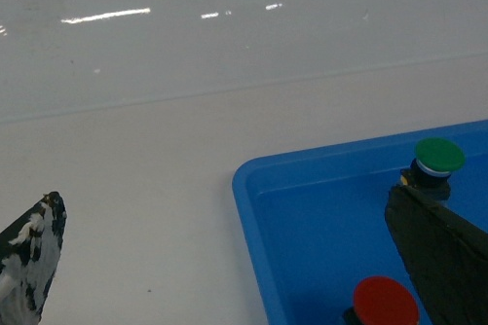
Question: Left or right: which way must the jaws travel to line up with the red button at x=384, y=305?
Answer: right

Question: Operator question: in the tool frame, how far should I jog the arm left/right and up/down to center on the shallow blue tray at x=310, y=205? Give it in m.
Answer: 0.106 metres to the right and 0.201 metres down

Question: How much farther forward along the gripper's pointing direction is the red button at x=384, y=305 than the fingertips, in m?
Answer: 0.071 metres

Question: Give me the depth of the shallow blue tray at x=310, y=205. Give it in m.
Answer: 0.385 metres

